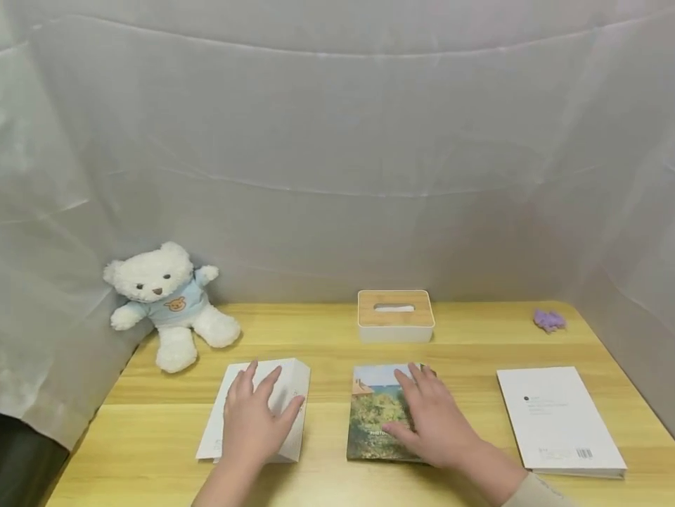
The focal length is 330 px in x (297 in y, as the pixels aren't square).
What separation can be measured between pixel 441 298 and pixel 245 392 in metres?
0.487

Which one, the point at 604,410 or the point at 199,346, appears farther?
the point at 199,346

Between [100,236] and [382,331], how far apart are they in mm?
576

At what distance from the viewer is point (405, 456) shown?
0.517 m

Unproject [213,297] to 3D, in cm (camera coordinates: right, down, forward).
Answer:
(-30.8, 12.0, 85.5)

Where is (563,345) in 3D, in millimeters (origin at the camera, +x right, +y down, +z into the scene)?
(492, 221, 701)

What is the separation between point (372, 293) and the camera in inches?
30.86

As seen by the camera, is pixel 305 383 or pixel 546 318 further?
pixel 546 318

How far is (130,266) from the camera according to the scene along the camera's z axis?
2.197 feet

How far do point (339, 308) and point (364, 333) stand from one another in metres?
0.106

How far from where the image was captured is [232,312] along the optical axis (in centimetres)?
83.7

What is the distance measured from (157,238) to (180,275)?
93 mm

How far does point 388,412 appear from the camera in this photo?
0.589 metres

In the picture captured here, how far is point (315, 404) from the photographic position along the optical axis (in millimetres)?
628

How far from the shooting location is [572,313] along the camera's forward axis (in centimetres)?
78.4

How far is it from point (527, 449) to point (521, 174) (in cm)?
49.6

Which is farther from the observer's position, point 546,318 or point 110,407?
point 546,318

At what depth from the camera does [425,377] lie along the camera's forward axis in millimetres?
560

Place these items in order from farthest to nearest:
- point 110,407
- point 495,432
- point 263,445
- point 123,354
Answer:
point 123,354 → point 110,407 → point 495,432 → point 263,445

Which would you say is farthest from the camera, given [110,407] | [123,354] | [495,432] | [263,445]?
[123,354]

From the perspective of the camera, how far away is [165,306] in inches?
28.32

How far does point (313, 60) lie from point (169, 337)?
63.1 cm

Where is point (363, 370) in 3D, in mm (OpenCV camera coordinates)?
(53, 257, 666)
